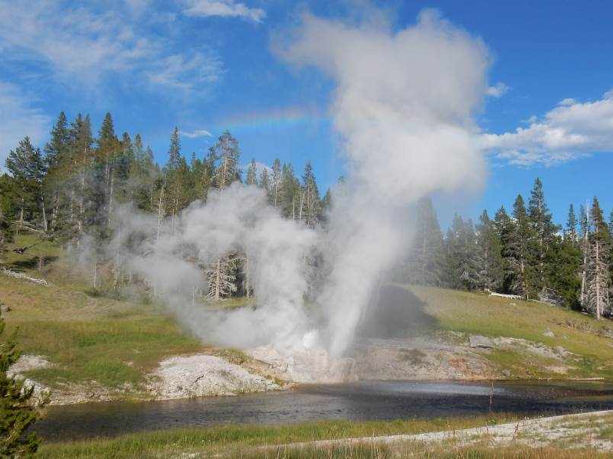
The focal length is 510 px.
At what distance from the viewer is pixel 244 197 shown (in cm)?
5732

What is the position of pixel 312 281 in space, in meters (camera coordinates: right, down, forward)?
(0.63, 5.51, 53.33)

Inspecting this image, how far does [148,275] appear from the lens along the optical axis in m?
75.8

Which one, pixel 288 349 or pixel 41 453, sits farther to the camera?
pixel 288 349

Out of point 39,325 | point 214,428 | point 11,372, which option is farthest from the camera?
point 39,325

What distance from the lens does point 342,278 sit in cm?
5192

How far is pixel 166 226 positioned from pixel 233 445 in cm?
5720

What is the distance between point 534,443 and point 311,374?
29.3 meters

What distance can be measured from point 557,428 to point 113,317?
159 ft

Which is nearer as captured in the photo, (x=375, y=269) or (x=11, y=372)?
(x=11, y=372)

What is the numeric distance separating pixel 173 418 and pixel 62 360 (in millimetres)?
14047

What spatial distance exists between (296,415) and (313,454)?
566 inches

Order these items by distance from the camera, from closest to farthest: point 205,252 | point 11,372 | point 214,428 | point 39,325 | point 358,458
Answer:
point 358,458
point 214,428
point 11,372
point 39,325
point 205,252

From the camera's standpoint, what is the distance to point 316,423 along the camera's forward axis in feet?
95.0

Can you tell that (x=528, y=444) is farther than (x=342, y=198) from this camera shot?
No

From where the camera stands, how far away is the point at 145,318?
193ft

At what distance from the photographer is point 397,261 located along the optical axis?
53.1 metres

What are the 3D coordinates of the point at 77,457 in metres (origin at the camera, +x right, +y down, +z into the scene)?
(-8.89, 8.85, 20.13)

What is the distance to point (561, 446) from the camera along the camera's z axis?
19.4 metres

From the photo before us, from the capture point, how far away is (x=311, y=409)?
34729mm

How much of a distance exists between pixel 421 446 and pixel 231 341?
33.6 meters

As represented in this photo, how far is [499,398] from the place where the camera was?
40.4 meters

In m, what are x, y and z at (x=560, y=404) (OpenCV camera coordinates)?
(19.21, 13.25, 37.76)
